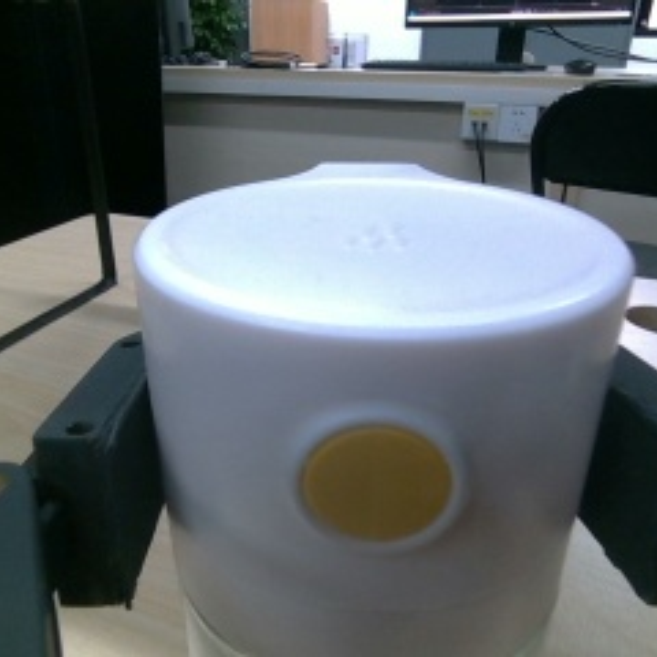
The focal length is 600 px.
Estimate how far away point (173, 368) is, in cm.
6.6
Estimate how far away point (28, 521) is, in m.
0.062
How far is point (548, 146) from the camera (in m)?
0.978
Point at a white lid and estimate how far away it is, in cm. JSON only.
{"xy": [384, 357], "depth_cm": 5.4}
